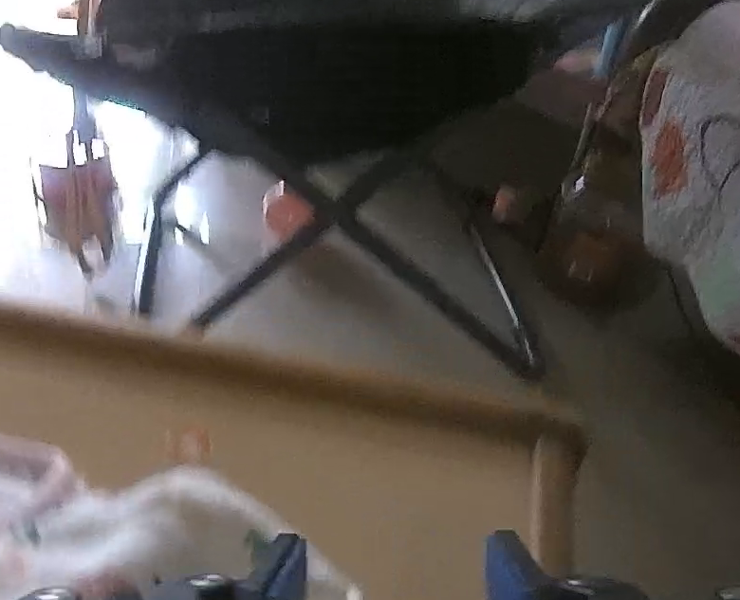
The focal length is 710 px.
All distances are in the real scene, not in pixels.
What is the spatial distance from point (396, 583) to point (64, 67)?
0.567 m

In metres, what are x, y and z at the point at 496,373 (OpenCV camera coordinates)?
(0.175, 0.101, 0.963)

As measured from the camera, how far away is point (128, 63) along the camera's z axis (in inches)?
23.18

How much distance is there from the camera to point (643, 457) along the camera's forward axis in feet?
2.877

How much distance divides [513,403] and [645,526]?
62.8 cm

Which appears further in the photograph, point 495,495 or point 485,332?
point 485,332

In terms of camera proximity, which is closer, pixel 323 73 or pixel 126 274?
pixel 323 73

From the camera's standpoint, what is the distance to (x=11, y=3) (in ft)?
7.289

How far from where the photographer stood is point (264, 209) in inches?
45.22

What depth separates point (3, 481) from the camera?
0.217 meters

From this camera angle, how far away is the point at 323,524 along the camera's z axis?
0.228 m

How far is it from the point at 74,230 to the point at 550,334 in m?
0.807

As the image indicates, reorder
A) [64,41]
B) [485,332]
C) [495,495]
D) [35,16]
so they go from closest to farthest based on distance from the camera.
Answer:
[495,495] → [64,41] → [485,332] → [35,16]

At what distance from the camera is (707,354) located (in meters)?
1.066

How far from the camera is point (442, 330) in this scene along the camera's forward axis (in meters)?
1.023

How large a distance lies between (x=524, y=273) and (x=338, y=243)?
316 mm

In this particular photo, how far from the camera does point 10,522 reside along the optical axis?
0.185 metres

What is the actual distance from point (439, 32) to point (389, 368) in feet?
1.547

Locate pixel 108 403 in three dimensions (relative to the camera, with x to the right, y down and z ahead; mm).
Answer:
(-101, 38, 257)

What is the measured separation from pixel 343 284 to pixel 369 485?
33.45 inches

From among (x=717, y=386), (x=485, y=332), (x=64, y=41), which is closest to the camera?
(x=64, y=41)

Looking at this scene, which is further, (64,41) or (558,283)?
(558,283)

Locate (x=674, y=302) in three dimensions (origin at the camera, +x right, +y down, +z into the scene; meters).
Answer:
(0.532, -0.004, 1.162)
